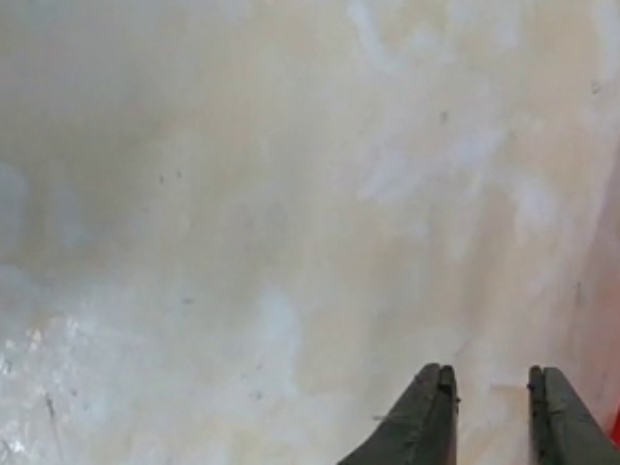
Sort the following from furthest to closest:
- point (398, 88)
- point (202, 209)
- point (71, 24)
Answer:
point (398, 88) > point (202, 209) > point (71, 24)

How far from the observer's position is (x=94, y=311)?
0.581 ft

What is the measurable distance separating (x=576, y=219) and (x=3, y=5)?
0.548ft

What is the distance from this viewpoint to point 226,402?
19.8 cm

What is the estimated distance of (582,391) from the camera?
281mm

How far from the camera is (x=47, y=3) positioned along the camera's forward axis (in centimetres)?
16.4

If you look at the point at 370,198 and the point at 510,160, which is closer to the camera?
the point at 370,198

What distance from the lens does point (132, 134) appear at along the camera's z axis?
0.580ft

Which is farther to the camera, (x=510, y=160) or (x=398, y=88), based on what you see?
(x=510, y=160)

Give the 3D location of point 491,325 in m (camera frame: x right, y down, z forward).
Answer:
(0.050, 0.026, 0.248)

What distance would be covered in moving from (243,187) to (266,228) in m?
0.011

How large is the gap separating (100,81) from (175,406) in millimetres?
65

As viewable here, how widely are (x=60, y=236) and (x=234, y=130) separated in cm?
4.0

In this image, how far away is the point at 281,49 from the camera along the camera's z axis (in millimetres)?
193

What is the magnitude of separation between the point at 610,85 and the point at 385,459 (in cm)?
19.5

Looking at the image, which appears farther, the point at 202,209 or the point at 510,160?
the point at 510,160

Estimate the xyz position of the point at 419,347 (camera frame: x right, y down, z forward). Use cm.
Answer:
(2.8, 2.9, 23.1)

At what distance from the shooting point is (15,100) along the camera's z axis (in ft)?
0.537

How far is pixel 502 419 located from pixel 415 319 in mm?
51

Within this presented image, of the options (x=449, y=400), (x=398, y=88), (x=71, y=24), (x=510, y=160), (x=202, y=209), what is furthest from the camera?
(x=510, y=160)

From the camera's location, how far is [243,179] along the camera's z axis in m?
0.192

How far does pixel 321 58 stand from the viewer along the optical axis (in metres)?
0.199

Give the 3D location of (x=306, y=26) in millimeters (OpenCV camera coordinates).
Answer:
(0, -43, 196)
